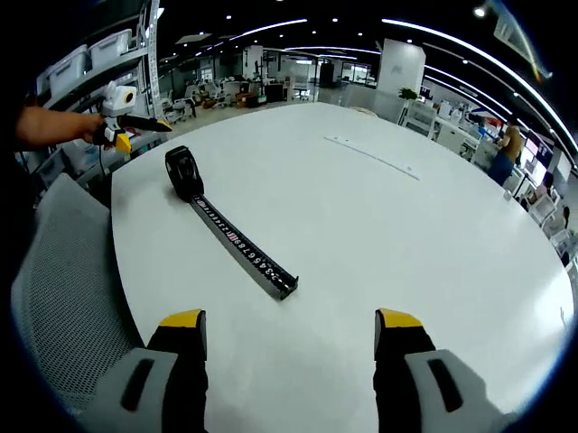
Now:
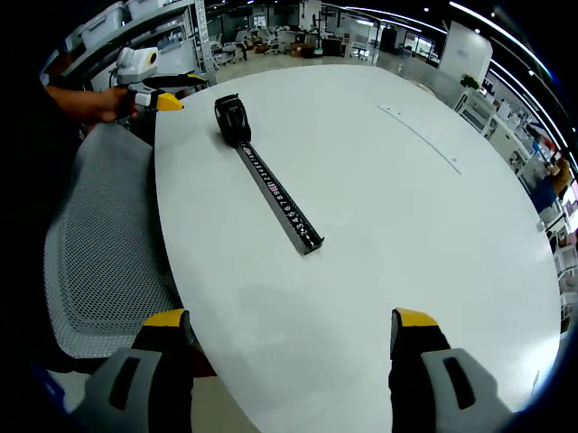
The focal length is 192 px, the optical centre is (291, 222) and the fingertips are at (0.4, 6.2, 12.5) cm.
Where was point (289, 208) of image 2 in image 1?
[254, 255]
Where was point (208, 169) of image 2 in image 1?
[164, 226]
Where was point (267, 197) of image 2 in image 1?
[228, 247]
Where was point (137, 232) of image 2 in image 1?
[100, 301]
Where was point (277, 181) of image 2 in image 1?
[236, 230]
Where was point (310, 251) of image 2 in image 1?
[286, 295]
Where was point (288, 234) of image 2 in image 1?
[258, 281]
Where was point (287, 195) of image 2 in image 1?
[249, 241]
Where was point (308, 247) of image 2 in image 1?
[283, 291]
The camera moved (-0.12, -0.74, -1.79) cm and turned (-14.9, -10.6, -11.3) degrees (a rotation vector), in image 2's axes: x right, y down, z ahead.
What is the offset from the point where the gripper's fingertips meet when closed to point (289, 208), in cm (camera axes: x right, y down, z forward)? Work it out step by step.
Match in image 1: (254, 255)
Lens distortion: small
Without the rotation = (254, 255) rotated by (14.9, 10.6, 11.3) degrees = (289, 201)
Disparity in y = 201 - 208 = -7 px, too small to triangulate
Depth by eye ≈ 23.9 cm
Right of the camera = (x - centre x) * depth / focal length = (289 - 291) * 23.9 / 192 = -0.2 cm
Down from the camera = (y - centre y) * depth / focal length = (208 - 222) * 23.9 / 192 = -1.7 cm
From the fingertips = (right, down, depth) - fingertips = (-0.2, -1.7, 23.9) - (0.4, 6.2, 12.5) = (-0.6, -7.9, 11.4) cm
Between the fingers? no
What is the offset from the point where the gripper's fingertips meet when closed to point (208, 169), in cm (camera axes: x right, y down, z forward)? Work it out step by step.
Match in image 1: (164, 226)
Lens distortion: too large to triangulate
Depth by eye ≈ 29.4 cm
Right of the camera ≈ -14.1 cm
Down from the camera ≈ -9.1 cm
From the fingertips = (right, down, depth) - fingertips = (-14.1, -9.1, 29.4) - (0.4, 6.2, 12.5) = (-14.5, -15.3, 16.9) cm
Between the fingers? no
